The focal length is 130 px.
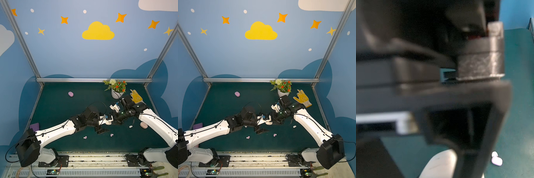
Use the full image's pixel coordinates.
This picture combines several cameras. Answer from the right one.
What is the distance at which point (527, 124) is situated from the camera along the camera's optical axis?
0.856 feet

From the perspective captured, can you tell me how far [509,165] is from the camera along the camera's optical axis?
0.229 meters

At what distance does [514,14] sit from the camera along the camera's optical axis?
47.4 cm

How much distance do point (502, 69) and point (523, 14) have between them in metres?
0.554

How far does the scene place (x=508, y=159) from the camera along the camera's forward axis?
236 millimetres

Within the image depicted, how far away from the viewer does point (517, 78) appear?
34.2 cm

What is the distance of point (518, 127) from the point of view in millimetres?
265

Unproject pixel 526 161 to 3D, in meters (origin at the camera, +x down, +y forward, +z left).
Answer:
(0.136, 0.221, -0.162)

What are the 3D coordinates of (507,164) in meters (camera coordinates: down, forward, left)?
(0.142, 0.231, -0.125)

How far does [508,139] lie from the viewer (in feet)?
0.844

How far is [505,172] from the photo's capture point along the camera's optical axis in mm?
225
